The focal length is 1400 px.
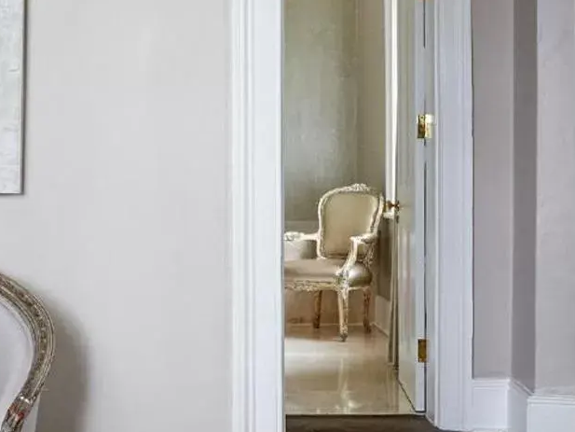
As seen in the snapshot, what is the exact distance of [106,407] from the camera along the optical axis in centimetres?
344

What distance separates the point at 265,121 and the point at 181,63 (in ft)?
0.84

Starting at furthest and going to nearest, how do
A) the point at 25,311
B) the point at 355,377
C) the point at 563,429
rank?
the point at 355,377 → the point at 563,429 → the point at 25,311

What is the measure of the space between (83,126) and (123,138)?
0.33ft

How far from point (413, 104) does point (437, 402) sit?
1.33 m

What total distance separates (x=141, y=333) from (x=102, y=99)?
1.91ft

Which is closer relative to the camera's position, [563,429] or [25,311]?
[25,311]

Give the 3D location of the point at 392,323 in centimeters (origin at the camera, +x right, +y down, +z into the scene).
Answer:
(60, 62, 800)

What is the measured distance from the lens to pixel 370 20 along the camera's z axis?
9.82m

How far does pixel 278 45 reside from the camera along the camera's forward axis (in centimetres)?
340

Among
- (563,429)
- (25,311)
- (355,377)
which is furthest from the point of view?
(355,377)

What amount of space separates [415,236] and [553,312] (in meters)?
0.87

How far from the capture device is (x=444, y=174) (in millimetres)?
5893

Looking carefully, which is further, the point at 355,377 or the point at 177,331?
the point at 355,377

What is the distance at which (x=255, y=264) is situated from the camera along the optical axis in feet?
11.2

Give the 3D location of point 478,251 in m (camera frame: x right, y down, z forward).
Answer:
(0.80, 0.15, 5.87)

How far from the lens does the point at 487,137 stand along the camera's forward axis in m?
5.88

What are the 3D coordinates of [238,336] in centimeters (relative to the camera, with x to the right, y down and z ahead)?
(-12, 30, 342)

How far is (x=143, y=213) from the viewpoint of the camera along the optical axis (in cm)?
345

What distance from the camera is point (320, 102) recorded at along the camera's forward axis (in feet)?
33.2

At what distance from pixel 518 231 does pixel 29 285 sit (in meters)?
2.89

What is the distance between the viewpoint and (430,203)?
19.8 feet
